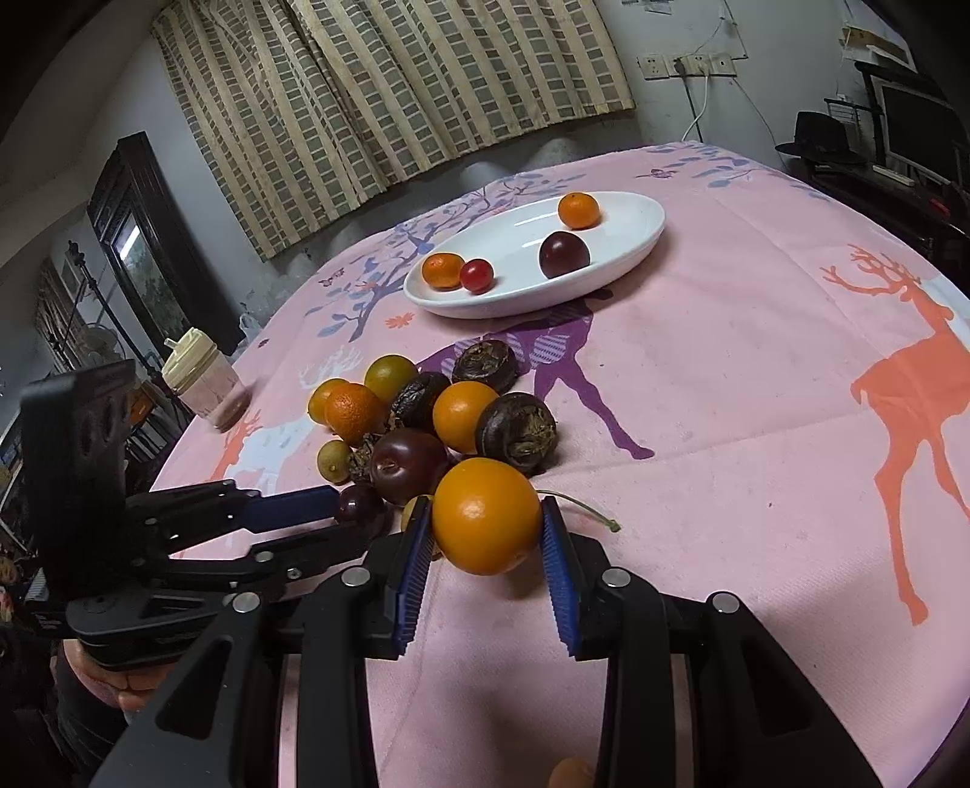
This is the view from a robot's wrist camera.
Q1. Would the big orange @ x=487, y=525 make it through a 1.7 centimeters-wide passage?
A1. No

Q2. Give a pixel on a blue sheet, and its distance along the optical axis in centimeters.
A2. This photo doesn't show any blue sheet.

